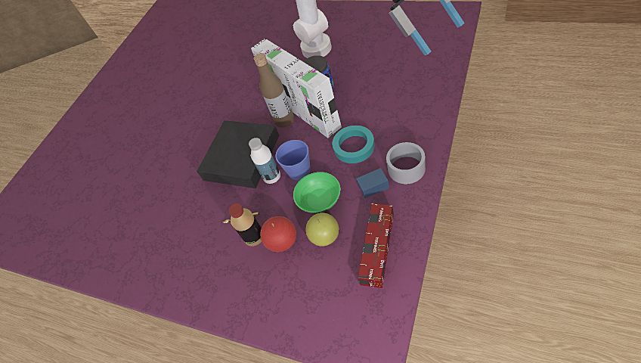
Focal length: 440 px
[request] which is deeper the box seen at [376, 246] or point [280, 58]
(A) the box seen at [376, 246] (B) point [280, 58]
[reply] B
[request] Tell me the distance from the viewpoint to point [322, 141].
(A) 121cm (B) 176cm
[reply] A
[request] Range to the bottle seen at [245, 224]?
(A) 100cm (B) 53cm (C) 187cm (D) 352cm
[reply] A
[request] Next: depth of point [451, 165] minus depth of point [307, 53].
(A) 92cm (B) 237cm (C) 148cm (D) 57cm
[reply] D
